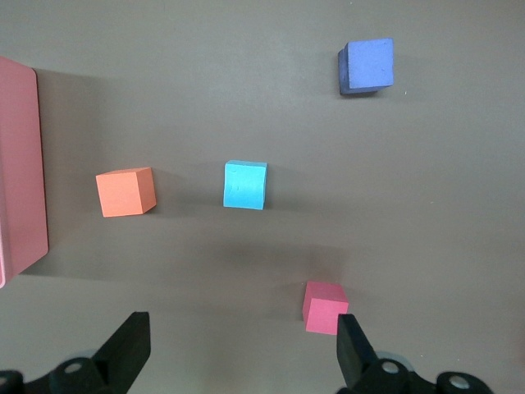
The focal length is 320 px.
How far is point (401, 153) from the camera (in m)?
0.496
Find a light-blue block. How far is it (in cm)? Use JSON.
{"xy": [244, 176], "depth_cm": 44.4}
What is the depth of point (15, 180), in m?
0.443
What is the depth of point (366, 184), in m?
0.507
